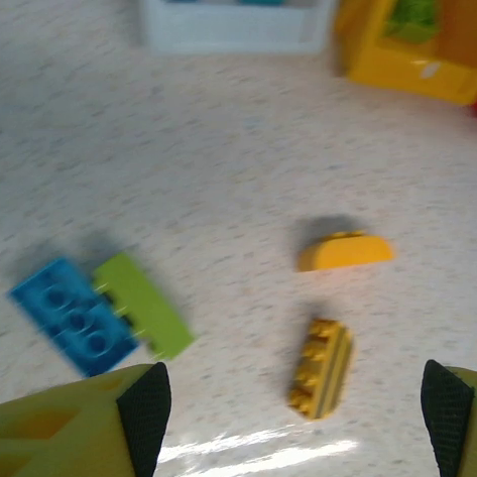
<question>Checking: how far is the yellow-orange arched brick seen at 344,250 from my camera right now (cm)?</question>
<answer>~26.0 centimeters.</answer>
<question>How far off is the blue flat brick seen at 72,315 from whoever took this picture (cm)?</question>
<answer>~20.5 centimeters.</answer>
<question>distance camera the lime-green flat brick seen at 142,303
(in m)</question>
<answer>~0.209 meters.</answer>
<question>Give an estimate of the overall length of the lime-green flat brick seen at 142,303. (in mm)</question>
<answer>~63 millimeters.</answer>
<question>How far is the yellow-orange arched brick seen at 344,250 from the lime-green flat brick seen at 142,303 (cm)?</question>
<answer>~12.8 centimeters.</answer>
